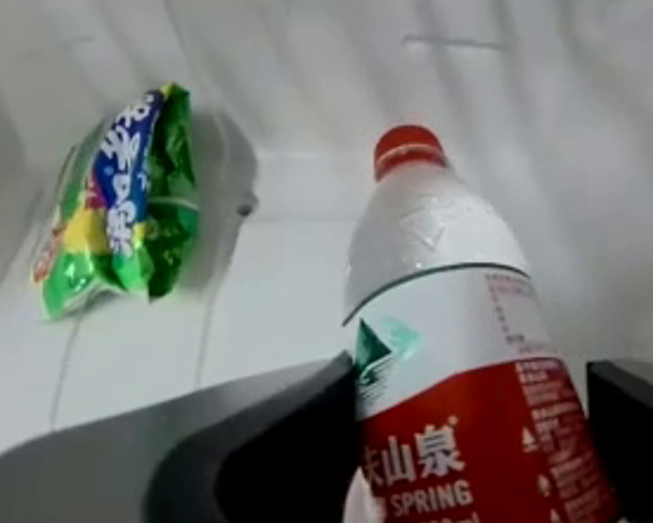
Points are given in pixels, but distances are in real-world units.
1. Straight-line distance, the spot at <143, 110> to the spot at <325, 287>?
Best guess: 11.4 cm.
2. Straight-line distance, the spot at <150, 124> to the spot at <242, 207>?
Best guess: 6.5 cm.
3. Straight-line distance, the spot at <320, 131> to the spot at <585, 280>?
Best guess: 16.4 cm.
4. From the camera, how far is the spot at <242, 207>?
20.1 cm.
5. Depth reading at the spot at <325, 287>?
Roughly 17.0 cm from the viewpoint.
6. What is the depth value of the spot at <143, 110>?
Maybe 15.6 cm.
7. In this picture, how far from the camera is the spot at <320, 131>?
Maybe 19.8 cm.
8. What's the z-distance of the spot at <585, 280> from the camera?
I'd say 14.3 cm.
